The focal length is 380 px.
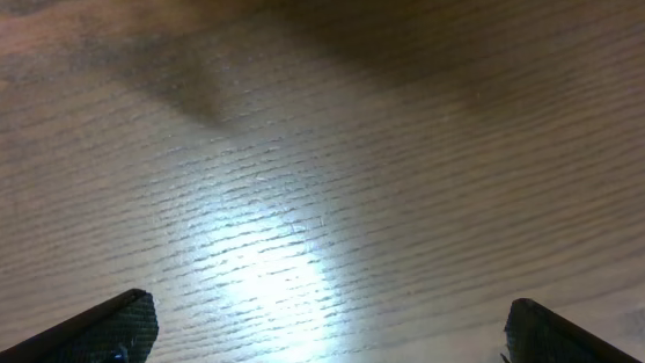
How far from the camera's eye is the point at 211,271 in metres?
0.17

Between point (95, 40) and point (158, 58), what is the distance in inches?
0.86

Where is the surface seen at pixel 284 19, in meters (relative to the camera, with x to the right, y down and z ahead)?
(-0.014, -0.058, 0.136)

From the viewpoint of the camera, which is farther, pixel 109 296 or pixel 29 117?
pixel 109 296

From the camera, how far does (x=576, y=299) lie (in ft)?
0.60

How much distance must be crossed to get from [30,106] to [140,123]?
0.04 meters

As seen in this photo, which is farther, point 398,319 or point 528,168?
point 398,319

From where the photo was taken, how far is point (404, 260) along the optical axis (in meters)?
0.17

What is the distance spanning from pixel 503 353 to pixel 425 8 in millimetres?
171

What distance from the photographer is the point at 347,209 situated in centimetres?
16.1

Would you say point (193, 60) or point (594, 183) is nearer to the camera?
point (193, 60)

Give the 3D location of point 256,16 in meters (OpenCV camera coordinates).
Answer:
(-0.023, -0.059, 0.135)

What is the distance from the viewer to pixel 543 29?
14.2 centimetres

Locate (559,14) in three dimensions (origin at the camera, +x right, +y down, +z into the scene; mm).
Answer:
(90, -63, 140)

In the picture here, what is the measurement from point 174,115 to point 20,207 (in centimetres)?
7.5

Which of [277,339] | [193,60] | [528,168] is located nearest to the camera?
[193,60]

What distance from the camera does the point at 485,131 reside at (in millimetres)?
153

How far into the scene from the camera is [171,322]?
0.17 meters

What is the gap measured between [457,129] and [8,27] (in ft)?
0.55

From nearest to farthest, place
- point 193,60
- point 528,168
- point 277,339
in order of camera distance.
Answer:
point 193,60 → point 528,168 → point 277,339

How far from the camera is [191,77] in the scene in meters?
0.14

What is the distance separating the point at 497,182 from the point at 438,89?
0.05 m

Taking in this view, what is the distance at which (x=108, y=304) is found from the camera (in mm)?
86
